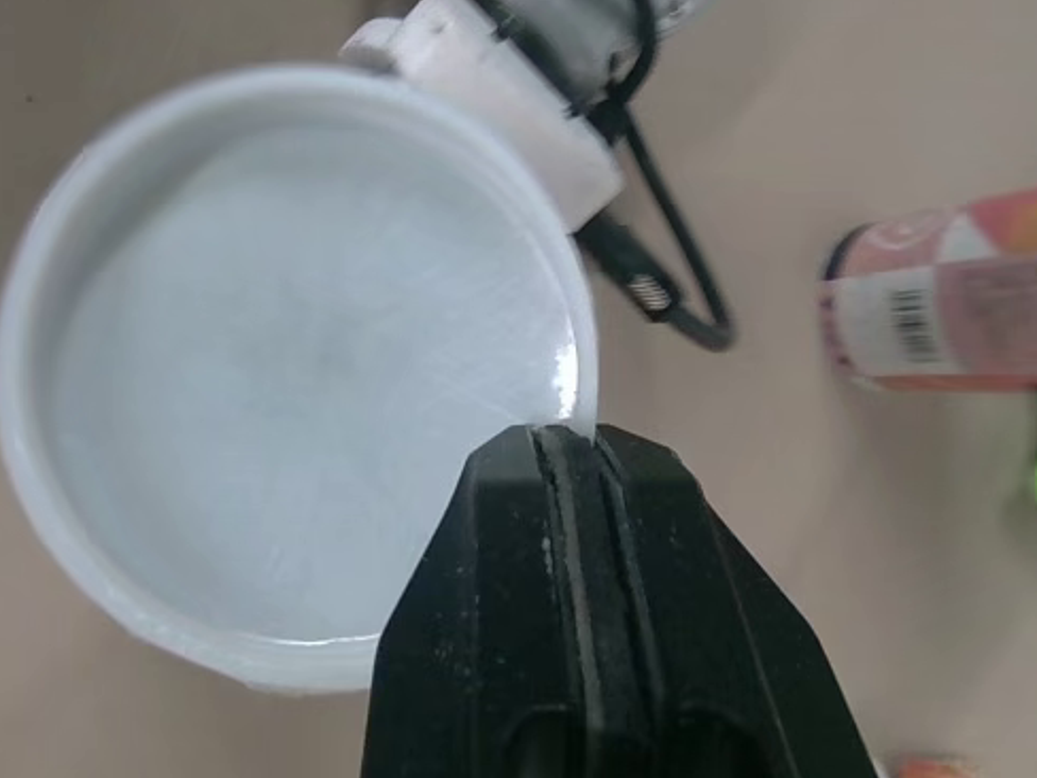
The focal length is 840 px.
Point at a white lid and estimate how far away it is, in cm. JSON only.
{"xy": [294, 288], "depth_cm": 10.4}
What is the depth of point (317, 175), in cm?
10.2
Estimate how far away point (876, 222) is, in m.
0.32
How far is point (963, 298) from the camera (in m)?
0.26
